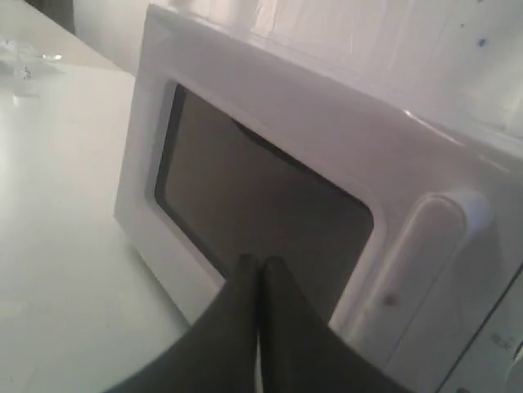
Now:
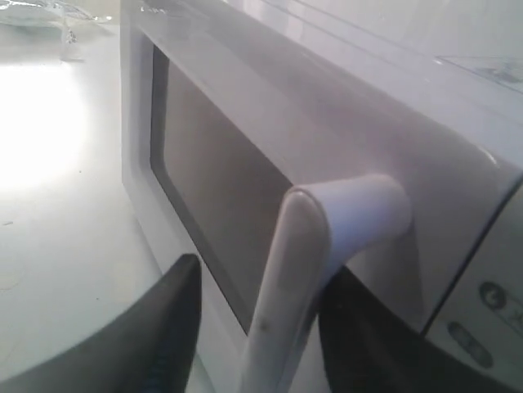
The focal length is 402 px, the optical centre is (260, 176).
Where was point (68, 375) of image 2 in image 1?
on the gripper
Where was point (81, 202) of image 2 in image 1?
[70, 233]
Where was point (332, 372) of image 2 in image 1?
on the gripper
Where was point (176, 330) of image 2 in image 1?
on the gripper
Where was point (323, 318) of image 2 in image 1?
on the gripper
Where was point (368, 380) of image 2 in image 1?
on the gripper
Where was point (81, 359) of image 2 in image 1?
on the gripper
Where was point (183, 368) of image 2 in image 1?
on the gripper
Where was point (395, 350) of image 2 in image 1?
on the gripper
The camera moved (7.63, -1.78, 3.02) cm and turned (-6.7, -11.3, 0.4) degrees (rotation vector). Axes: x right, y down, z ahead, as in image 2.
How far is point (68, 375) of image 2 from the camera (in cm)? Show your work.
In image 1: it moves with the camera, so can't triangulate
Estimated depth ~ 6.0 cm
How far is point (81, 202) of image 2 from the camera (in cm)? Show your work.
In image 1: (70, 233)
Lens distortion: small
Without the rotation = (70, 233) rotated by (6.7, 11.3, -0.4) degrees = (161, 184)
Disparity in x = 161 - 81 = 80 px
Pixels from centre = 161 - 260 = -99 px
Depth = (focal length * move right - pixels from centre * move ahead) / disparity = (402 * 7.63 - (-99) * 3.02) / 80 = (3067.26 - (-298.98)) / 80 = 3366.24 / 80 = 42.1 cm
